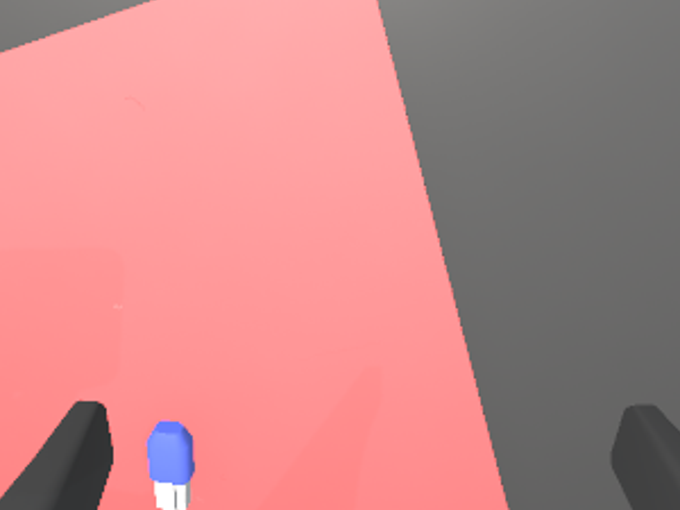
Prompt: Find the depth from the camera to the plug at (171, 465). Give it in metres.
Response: 0.245 metres.

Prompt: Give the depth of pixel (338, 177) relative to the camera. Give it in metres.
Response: 0.204 metres.

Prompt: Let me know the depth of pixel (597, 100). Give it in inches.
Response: 7.3 inches.

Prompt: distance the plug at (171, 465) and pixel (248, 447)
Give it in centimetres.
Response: 2.9 centimetres.

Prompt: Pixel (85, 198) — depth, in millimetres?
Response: 218 millimetres.

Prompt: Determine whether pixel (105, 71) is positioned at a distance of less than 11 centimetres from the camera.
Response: Nope.

